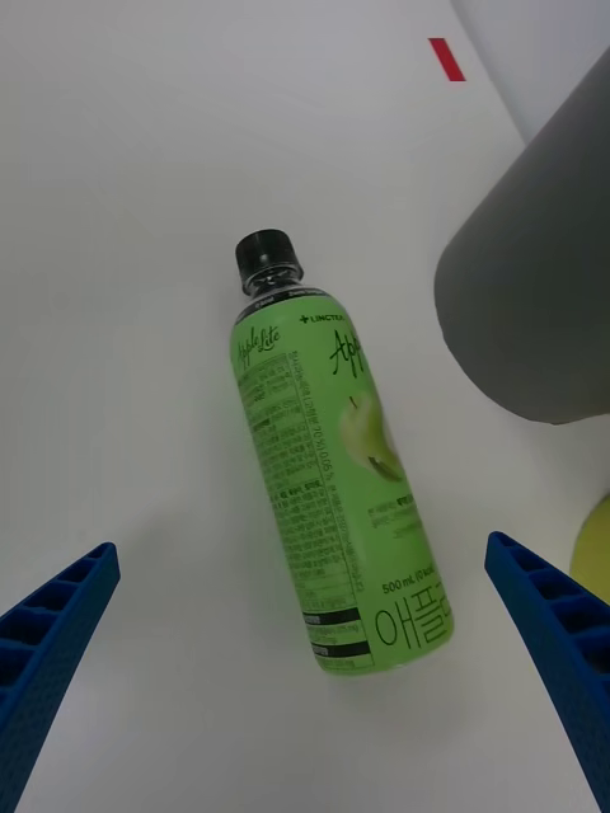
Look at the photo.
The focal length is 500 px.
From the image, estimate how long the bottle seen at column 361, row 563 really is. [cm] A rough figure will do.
Approximately 20 centimetres
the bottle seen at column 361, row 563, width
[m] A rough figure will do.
Approximately 0.06 metres
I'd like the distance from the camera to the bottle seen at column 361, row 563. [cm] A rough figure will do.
Approximately 20 centimetres
